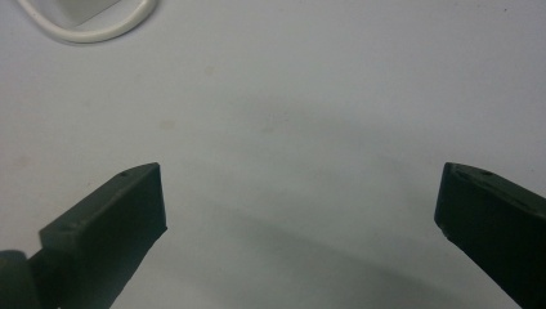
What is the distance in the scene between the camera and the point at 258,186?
137mm

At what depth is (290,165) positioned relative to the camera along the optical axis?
14.0 cm

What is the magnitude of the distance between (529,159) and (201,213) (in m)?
0.154

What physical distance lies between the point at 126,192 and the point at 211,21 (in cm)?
16.5

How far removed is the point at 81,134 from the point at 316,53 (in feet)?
0.489

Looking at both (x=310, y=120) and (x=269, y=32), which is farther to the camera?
(x=269, y=32)

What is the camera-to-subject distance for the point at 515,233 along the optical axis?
0.065 meters

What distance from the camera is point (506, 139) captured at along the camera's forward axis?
131 millimetres

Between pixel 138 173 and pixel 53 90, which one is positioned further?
pixel 53 90

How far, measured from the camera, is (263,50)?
176 mm

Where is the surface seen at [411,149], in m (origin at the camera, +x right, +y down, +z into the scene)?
(0.067, -0.002, 0.135)

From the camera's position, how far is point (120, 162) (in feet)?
0.504

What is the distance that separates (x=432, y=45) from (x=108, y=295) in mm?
188

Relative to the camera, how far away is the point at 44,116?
177mm

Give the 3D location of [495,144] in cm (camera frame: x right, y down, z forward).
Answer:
(10.5, -0.4, 13.1)

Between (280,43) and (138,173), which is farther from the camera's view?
(280,43)

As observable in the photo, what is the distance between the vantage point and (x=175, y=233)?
13.2 cm

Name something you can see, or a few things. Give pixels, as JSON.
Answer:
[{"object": "looping white cable", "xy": [95, 35]}]
